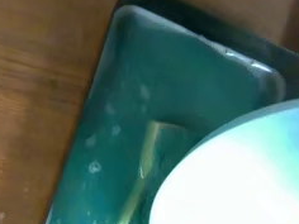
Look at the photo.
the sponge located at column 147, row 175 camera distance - 34.0 cm.
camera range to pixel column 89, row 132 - 32.8 cm.
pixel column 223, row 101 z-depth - 37.5 cm.
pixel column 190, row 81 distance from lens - 36.4 cm.
